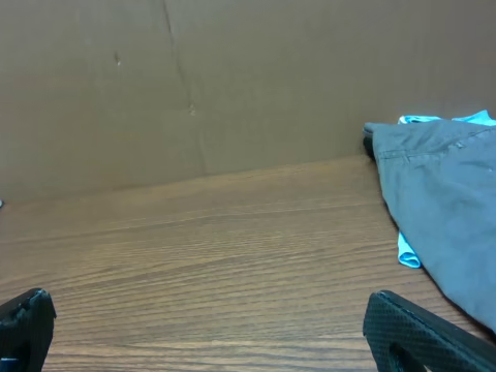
remaining stroke from the jaw tips to the grey garment at pixel x=461, y=168 ... 301 mm
the grey garment at pixel x=461, y=168 side relative to gripper (left/right) ... right
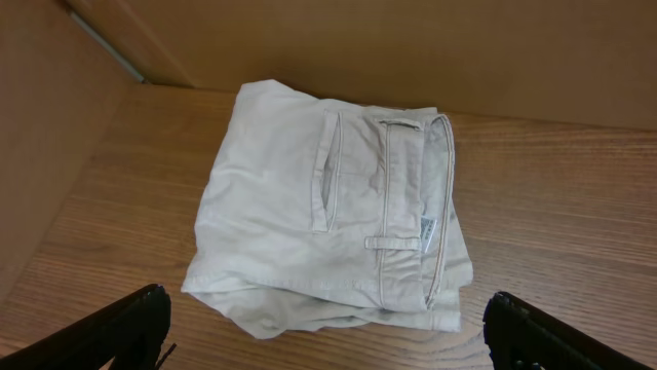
remaining stroke from the jaw tips to the small white label ... 226 mm
the small white label side relative to gripper (left/right) ... right
